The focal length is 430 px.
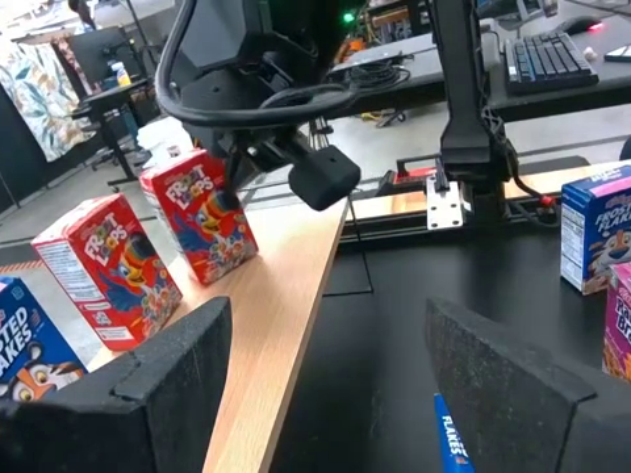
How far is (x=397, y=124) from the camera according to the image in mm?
3682

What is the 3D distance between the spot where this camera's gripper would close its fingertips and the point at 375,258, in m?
0.543

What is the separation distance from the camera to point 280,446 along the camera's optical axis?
1.355ft

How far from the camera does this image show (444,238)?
0.643 meters

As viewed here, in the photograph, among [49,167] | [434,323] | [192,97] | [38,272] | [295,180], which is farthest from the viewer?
[49,167]

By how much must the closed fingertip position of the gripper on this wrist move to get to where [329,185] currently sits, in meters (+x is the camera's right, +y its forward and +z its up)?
(0.006, 0.213, 0.058)

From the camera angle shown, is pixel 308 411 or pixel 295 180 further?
pixel 308 411

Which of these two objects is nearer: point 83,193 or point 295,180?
point 295,180

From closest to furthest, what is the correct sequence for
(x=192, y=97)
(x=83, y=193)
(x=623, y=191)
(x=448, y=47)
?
1. (x=192, y=97)
2. (x=623, y=191)
3. (x=448, y=47)
4. (x=83, y=193)

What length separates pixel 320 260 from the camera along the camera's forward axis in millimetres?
409

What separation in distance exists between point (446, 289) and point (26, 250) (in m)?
3.720

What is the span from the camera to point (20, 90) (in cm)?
437.1

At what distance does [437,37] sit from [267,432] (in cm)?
47.2

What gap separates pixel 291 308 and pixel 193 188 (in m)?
0.146

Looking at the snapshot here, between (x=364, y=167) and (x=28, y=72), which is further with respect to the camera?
(x=28, y=72)

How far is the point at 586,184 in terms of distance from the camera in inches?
17.35

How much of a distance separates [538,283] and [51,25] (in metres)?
5.694

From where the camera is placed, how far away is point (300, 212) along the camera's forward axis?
51.3 centimetres

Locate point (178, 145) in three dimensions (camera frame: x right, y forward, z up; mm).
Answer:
(-1195, 3628, 791)

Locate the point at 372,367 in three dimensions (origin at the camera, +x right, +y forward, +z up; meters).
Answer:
(0.062, 0.469, -0.143)

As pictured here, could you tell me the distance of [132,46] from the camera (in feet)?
12.140

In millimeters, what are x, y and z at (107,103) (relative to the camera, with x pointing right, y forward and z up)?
(-1785, 3533, 1141)

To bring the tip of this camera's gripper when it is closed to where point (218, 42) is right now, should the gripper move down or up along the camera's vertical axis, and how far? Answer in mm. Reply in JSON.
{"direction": "up", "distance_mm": 129}

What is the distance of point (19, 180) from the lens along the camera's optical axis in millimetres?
4445

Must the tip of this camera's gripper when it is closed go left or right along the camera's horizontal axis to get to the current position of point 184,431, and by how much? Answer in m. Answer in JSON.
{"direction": "left", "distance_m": 0.025}

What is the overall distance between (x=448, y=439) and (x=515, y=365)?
210 millimetres
